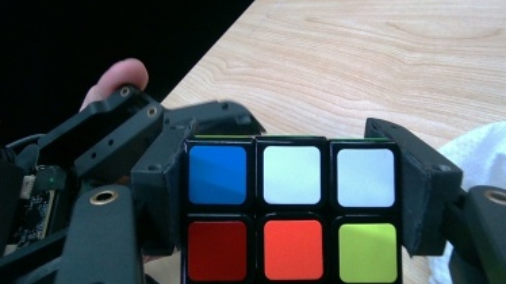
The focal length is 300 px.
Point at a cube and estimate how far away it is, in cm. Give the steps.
Location: (290, 176)
Endpoints: (181, 210), (401, 210)
Apparent span = 401 − 181 = 220 px
Actual span ≈ 5.9 cm
Depth = focal length × actual span / apparent span = 300 × 5.9 / 220 = 8.0 cm
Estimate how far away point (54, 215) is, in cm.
12.1
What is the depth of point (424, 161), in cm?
7.2
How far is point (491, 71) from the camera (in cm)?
21.2
